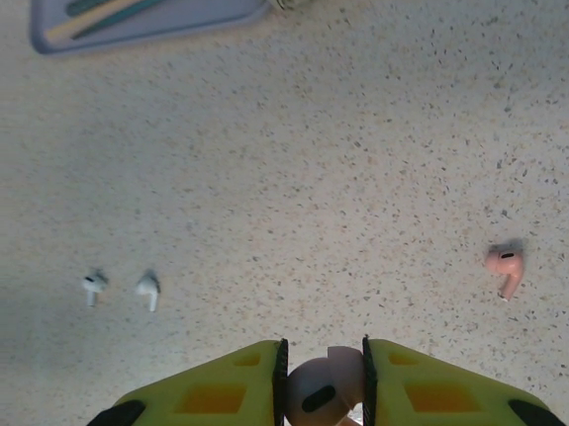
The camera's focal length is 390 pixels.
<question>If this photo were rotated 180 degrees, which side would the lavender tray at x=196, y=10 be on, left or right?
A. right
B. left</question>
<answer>A</answer>
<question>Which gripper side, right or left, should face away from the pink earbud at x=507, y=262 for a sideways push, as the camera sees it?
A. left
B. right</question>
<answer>A</answer>
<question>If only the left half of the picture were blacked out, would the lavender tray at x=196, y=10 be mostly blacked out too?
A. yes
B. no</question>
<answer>A</answer>
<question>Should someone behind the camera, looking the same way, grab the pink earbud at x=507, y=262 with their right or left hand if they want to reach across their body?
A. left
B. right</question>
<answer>A</answer>
